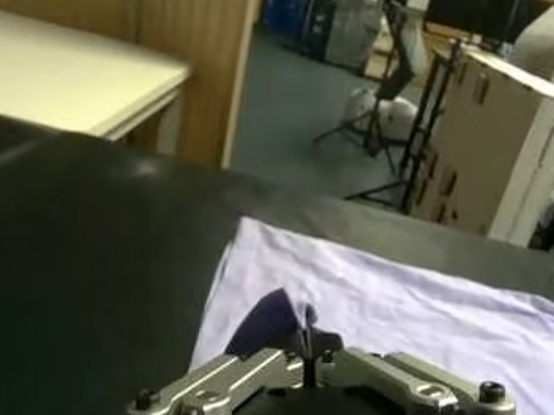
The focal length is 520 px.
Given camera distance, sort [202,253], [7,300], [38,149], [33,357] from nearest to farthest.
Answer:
[33,357], [7,300], [202,253], [38,149]

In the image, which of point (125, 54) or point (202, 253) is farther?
point (125, 54)

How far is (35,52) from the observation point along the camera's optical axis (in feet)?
2.98

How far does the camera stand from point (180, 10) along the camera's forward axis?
1169 mm

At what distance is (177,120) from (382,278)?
2.669 ft

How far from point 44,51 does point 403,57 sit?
10.287 feet

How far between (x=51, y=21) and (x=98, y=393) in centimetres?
128.9

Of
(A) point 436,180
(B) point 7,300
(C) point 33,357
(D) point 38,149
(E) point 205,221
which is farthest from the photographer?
(A) point 436,180

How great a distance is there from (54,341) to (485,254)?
427 mm

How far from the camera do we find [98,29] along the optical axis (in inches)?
52.83

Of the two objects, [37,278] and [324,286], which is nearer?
[37,278]

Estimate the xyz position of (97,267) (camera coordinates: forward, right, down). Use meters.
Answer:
(0.387, -0.134, 0.045)

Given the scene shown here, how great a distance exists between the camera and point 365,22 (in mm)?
5907

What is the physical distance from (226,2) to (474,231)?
0.88 metres

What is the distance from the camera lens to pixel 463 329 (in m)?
0.41

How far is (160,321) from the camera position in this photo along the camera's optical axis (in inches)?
13.73

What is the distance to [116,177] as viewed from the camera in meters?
0.52

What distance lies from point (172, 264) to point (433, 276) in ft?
0.76

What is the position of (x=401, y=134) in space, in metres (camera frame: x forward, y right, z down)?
(3.704, 0.890, -0.516)

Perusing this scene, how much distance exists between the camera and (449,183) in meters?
1.67

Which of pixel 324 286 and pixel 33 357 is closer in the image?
pixel 33 357

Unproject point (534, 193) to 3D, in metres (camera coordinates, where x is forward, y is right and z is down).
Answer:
(1.255, 0.628, -0.034)

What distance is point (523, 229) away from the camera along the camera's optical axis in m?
1.30
